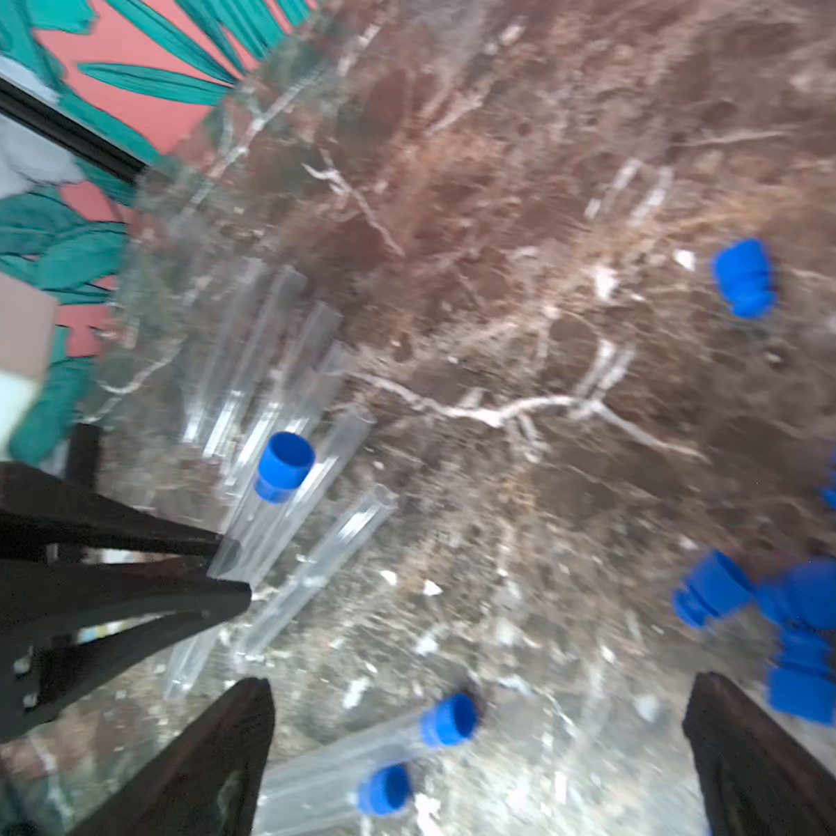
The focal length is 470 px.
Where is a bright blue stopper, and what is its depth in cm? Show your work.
Position in the image: (383, 793)
Edge pixels: (358, 801), (410, 783)
Span in the image = √((410 - 358)² + (801 - 783)²) = 55 px
Actual span ≈ 2.2 cm
Distance = focal length · actual span / span in the image = 470 · 2.2 / 55 = 18.8 cm
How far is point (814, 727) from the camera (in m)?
0.126
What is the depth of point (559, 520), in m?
0.182
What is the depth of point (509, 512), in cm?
19.7
